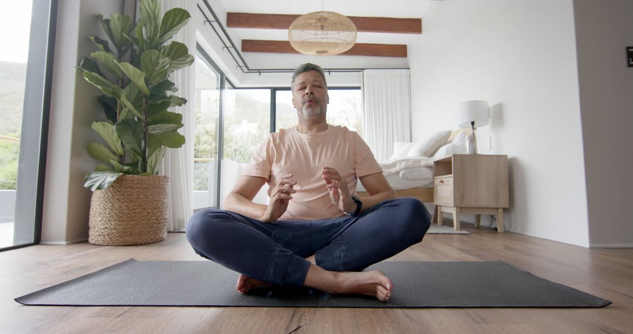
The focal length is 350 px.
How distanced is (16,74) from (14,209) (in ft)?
2.76

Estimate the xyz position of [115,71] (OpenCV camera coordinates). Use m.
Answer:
(-1.32, -0.63, 2.31)

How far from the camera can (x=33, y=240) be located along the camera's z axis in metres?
2.19

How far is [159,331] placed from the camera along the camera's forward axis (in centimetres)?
82

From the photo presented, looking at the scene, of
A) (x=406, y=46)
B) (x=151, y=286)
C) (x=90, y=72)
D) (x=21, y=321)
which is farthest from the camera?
(x=406, y=46)

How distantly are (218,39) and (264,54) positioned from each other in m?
1.32

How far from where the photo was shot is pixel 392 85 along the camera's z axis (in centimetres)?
616

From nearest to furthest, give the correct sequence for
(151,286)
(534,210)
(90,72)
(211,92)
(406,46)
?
(151,286) < (90,72) < (534,210) < (211,92) < (406,46)

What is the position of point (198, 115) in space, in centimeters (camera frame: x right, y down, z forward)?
(-157, -69, 471)

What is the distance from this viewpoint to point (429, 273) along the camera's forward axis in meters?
1.41

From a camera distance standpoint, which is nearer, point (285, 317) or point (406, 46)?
point (285, 317)

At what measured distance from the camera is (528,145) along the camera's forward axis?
2.77 metres

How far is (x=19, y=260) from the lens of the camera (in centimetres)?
170

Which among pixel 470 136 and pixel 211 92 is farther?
pixel 211 92

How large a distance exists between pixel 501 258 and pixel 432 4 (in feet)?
14.1

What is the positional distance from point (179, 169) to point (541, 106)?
9.71 ft

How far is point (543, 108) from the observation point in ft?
8.51

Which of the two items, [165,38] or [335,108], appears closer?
[165,38]

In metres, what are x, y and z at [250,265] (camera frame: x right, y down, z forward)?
(-0.19, 0.28, 1.01)

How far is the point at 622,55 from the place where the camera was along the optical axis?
2.31 metres

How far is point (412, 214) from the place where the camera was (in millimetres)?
1079

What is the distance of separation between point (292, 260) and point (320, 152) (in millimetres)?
491

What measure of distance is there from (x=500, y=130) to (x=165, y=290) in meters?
3.08
